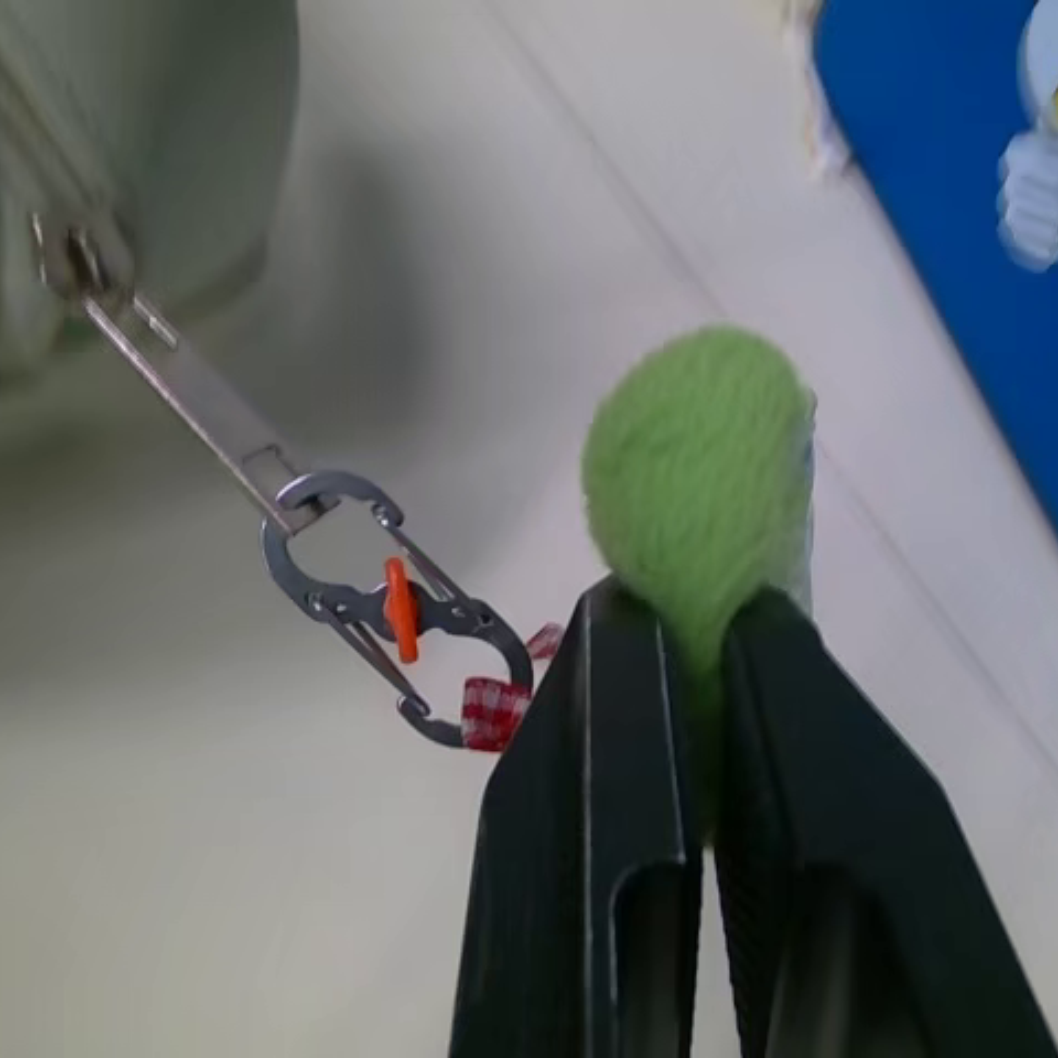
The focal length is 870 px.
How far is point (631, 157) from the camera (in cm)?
31.7
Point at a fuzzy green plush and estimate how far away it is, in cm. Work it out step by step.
Pixel: (697, 452)
Edge pixels: (689, 725), (701, 331)
Apparent size = √((701 - 689)² + (725 - 331)²) = 394 px
Physical size ≈ 3.9 cm
Distance = focal length · physical size / apparent size = 870 · 3.9 / 394 = 8.6 cm
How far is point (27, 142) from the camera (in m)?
0.107
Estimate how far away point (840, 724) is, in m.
0.068
